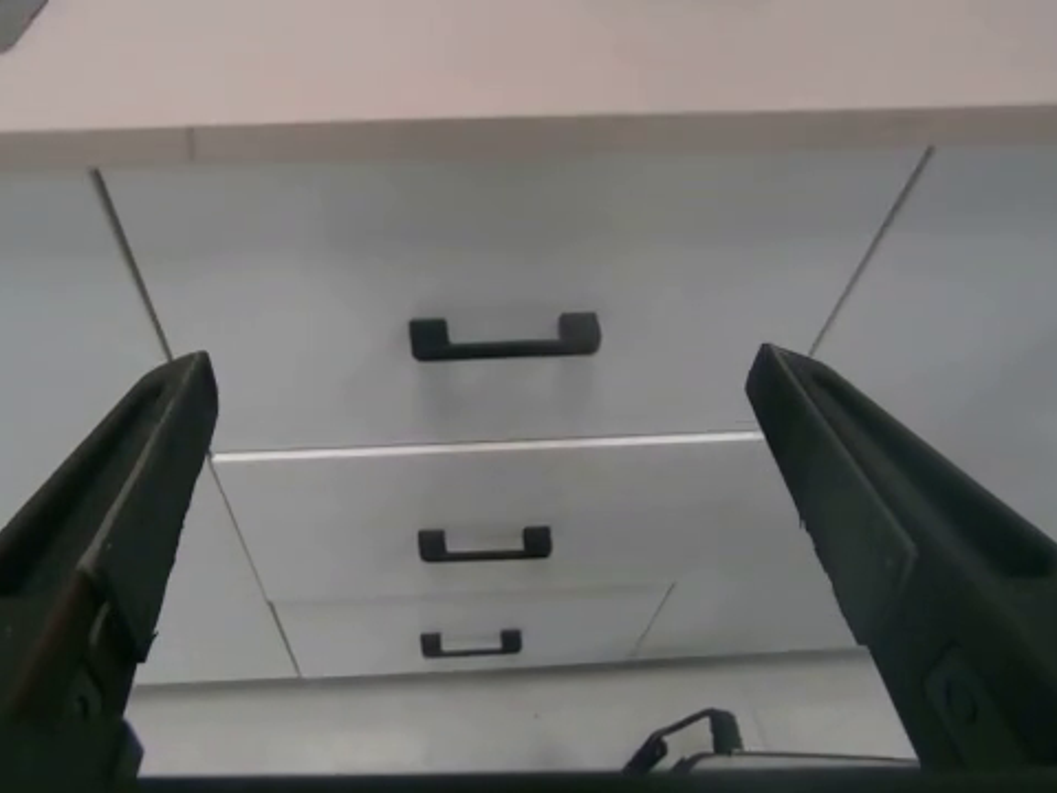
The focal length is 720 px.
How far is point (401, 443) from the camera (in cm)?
44.9
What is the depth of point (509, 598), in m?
0.646
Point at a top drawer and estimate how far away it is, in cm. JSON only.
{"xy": [300, 254], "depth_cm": 32.4}
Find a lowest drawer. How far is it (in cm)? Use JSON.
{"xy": [496, 631], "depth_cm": 70.6}
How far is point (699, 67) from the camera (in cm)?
28.1
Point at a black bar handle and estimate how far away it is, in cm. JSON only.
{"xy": [536, 536], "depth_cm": 54.3}
